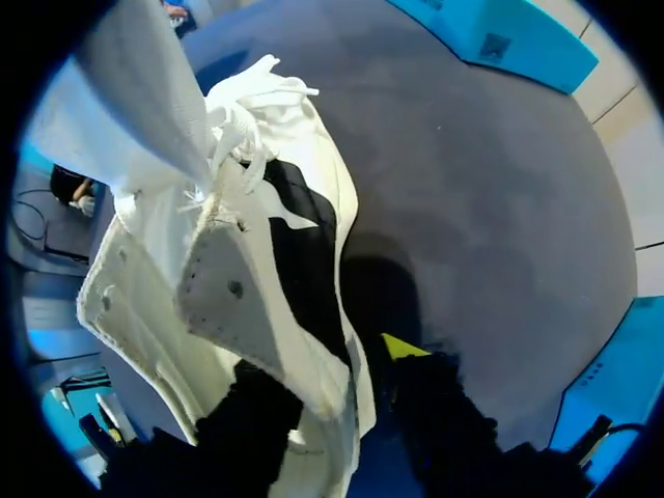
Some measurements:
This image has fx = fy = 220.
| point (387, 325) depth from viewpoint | 5 in |
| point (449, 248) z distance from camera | 6 in |
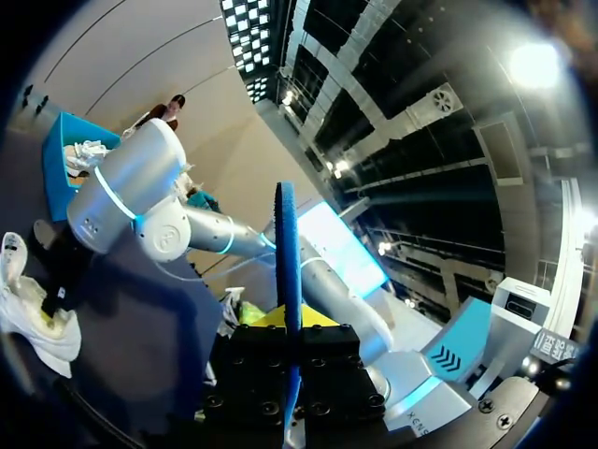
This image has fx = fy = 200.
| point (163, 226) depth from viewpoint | 9 in |
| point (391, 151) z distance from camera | 184 in |
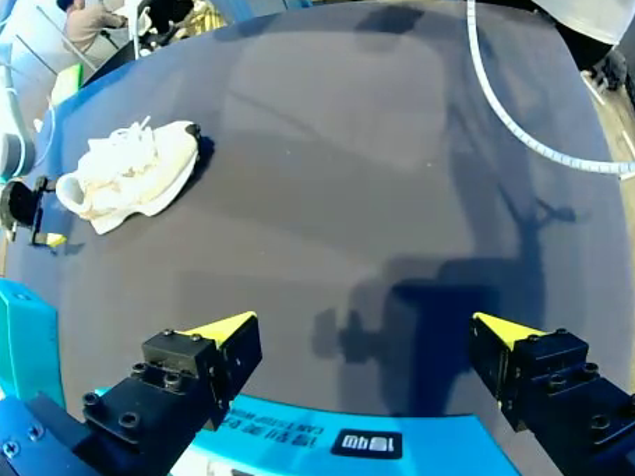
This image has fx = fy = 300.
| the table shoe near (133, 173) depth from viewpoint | 14 in |
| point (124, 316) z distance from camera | 15 in |
